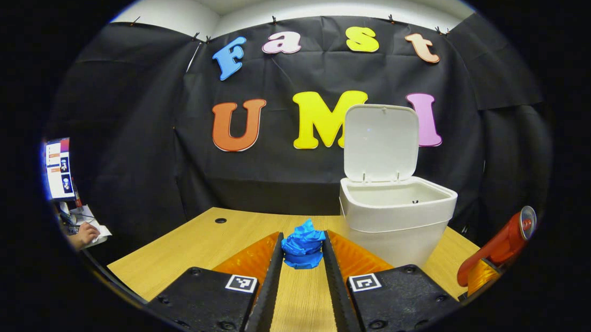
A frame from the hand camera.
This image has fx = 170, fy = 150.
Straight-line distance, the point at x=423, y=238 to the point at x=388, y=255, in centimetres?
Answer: around 6.2 cm
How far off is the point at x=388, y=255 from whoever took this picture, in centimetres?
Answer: around 19.9 cm
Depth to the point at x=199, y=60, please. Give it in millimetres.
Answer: around 770 mm
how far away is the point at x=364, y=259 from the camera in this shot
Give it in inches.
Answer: around 3.4 in
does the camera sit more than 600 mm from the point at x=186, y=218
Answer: yes
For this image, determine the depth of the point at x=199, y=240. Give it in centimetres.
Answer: around 47.0 cm
